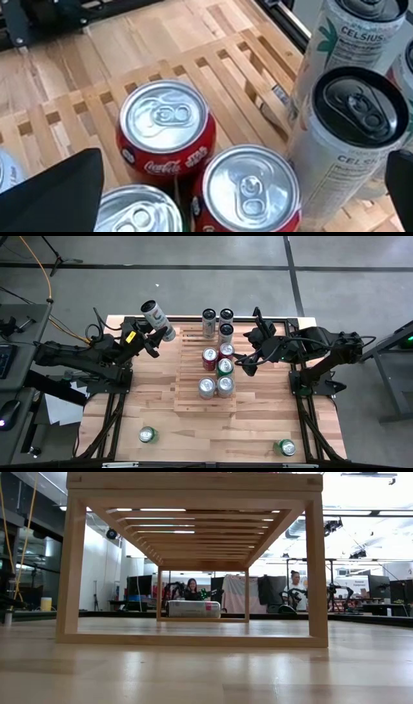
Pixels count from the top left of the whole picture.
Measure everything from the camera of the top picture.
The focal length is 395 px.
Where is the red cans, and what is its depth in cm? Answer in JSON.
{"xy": [168, 133], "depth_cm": 23.9}
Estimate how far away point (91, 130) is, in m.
0.377
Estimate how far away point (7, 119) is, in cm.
38.0
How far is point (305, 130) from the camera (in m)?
0.228
